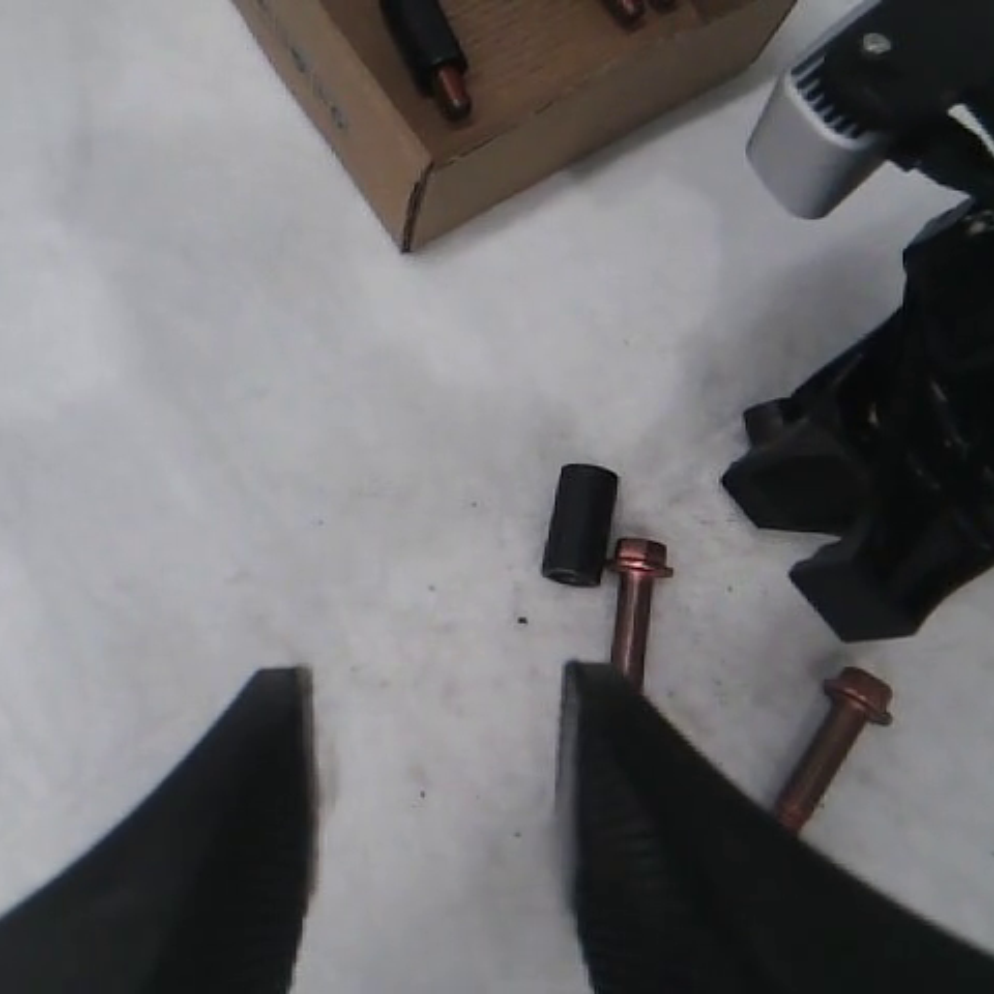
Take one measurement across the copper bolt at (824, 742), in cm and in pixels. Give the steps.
Actual span ≈ 4.4 cm
Endpoints: (779, 798), (877, 679)
Span in pixels = √((877 - 779)² + (798 - 679)²) = 154 px
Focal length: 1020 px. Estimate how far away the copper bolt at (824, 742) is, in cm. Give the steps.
Distance = focal length × actual span / span in pixels = 1020 × 4.4 / 154 = 29.1 cm
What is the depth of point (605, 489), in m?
0.300
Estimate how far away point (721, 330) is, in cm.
32.9
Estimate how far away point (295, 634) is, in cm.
29.0
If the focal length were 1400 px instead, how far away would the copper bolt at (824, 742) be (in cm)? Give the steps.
Distance = focal length × actual span / span in pixels = 1400 × 4.4 / 154 = 40.0 cm
